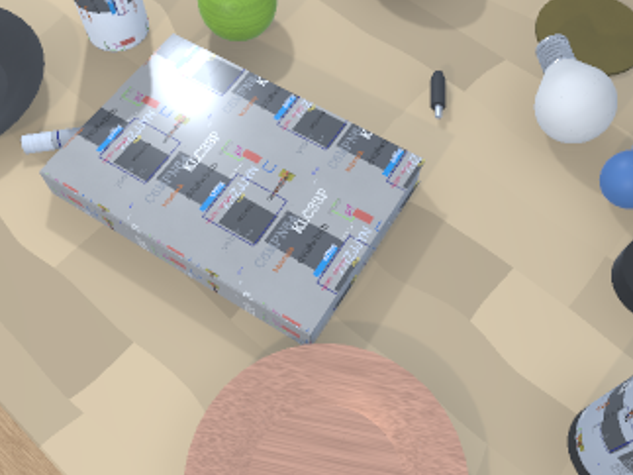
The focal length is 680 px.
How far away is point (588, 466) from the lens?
0.401 metres

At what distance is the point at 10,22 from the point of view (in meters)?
0.564

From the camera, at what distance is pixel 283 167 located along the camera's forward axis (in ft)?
1.600

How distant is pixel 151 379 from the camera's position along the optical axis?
1.454ft

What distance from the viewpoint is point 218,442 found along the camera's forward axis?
0.412 m

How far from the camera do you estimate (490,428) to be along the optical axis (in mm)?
431

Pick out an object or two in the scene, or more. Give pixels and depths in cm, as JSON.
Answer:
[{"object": "ball", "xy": [632, 179], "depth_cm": 47.6}]

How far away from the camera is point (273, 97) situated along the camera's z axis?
0.518 meters
